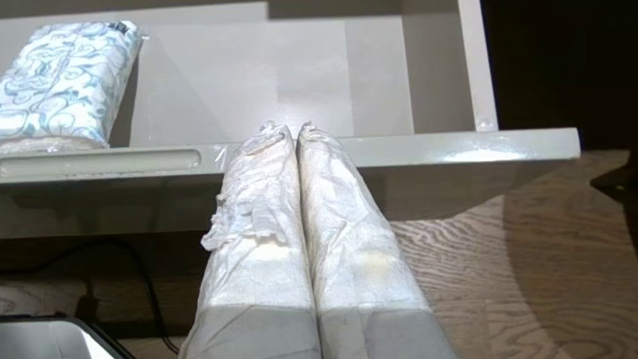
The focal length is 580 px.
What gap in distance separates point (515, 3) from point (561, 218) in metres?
0.374

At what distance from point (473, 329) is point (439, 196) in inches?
20.66

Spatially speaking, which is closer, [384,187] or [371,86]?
[384,187]

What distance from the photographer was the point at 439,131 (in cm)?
47.1

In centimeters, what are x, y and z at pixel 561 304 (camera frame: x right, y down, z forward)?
(36.1, 18.9, 91.6)

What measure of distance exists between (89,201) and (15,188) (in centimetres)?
5.3

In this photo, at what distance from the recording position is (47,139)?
0.385m

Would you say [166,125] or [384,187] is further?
[166,125]

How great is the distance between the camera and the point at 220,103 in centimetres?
54.3

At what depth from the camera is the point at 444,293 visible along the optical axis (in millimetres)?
903

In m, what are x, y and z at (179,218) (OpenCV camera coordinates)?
(-0.110, 0.031, 0.444)

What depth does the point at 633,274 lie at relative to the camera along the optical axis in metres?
0.940

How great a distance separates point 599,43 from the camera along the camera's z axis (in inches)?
40.42

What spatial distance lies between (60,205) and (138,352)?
53.5 centimetres

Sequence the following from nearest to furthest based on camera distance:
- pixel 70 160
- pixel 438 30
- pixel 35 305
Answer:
pixel 70 160 < pixel 438 30 < pixel 35 305

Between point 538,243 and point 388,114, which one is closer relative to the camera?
point 388,114

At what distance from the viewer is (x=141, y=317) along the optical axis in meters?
0.857

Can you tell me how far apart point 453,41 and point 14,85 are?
1.103 feet

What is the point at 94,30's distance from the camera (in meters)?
0.505

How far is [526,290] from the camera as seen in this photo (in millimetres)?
915

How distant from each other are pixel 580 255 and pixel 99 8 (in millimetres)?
781

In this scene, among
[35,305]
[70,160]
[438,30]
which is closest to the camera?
[70,160]

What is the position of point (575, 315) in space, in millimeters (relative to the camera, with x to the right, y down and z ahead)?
(381, 204, 915)
